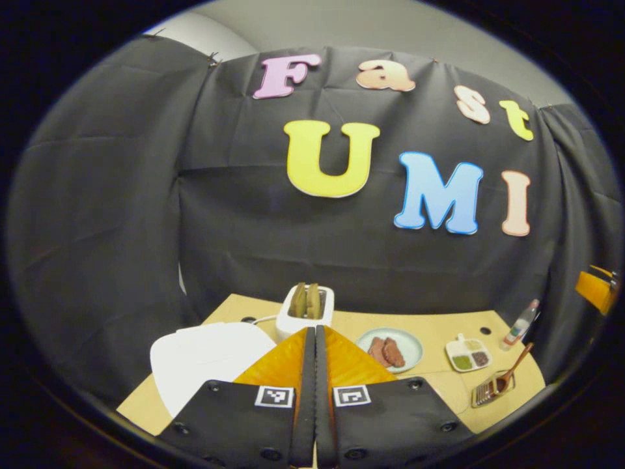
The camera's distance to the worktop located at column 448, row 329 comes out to 589 mm.
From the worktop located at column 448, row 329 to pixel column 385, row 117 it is 953 mm.
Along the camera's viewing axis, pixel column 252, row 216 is 791 mm out.
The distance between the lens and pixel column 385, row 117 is 644 mm.
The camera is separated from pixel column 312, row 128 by 698 mm.
